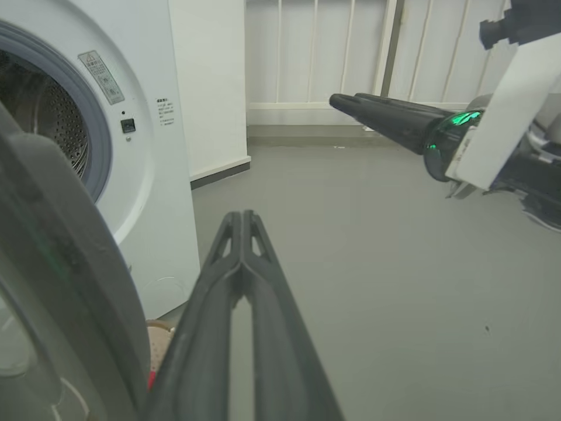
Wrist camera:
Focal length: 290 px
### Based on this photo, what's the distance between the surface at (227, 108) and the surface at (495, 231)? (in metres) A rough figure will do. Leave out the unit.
1.1

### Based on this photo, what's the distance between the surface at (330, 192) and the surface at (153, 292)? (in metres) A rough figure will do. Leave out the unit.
0.9

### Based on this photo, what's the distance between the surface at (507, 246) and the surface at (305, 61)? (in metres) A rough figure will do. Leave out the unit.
1.2

